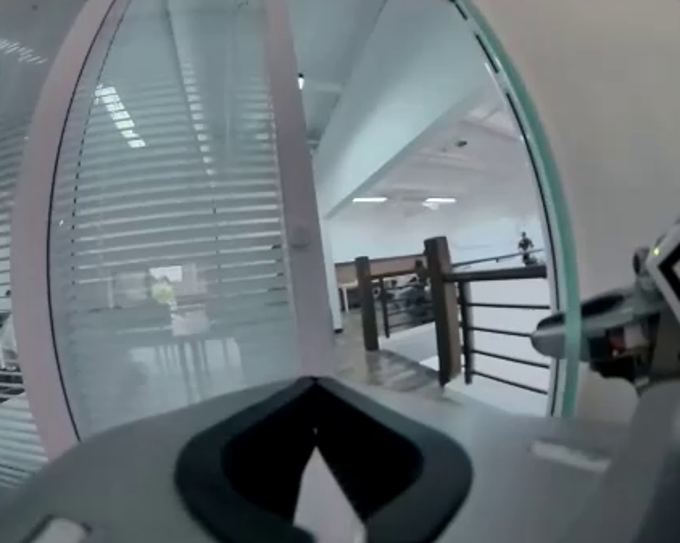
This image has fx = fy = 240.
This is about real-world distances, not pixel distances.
Straight-line distance, the spot at <376, 329> to the spot at <382, 118>: 2.4 m.
The picture puts the spot at <382, 118> at a depth of 2.3 m.
The spot at <377, 348> lies at roughly 3.0 m from the camera.
The depth of the spot at <364, 129> is 2.6 m.
The spot at <376, 329> lies at roughly 3.1 m from the camera.
In camera coordinates, the spot at <137, 166> has a depth of 0.3 m.
